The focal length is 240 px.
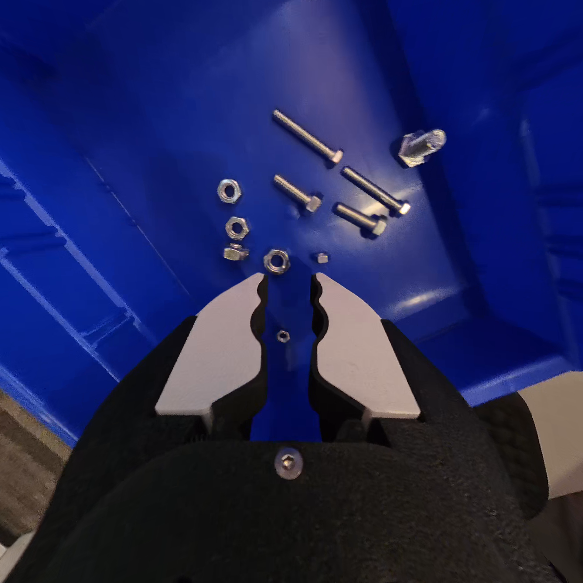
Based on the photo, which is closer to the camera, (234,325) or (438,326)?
(234,325)

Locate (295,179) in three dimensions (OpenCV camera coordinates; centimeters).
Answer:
(0.3, -6.9, 15.0)

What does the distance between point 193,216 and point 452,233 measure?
0.552 feet

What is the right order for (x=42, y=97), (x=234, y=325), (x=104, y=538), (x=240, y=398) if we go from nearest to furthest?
(x=104, y=538) < (x=240, y=398) < (x=234, y=325) < (x=42, y=97)

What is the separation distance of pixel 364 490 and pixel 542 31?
14.1 centimetres

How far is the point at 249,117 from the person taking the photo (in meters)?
0.140

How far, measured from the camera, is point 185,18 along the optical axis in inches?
4.94

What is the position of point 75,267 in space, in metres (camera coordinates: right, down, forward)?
(-0.101, -0.011, 0.114)

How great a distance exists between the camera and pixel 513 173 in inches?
4.32

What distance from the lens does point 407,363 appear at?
77 mm

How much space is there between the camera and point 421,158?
0.138 m

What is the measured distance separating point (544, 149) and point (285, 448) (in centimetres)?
13.9

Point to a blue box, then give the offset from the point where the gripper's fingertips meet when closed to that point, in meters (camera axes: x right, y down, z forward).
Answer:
(94,189), offset (-0.115, -0.052, -0.001)

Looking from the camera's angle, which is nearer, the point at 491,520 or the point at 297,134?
the point at 491,520

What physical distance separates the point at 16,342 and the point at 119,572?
3.50 inches

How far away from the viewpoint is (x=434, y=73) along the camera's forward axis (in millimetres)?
120

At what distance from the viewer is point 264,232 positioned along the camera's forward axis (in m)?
0.161

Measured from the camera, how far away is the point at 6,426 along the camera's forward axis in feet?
4.107
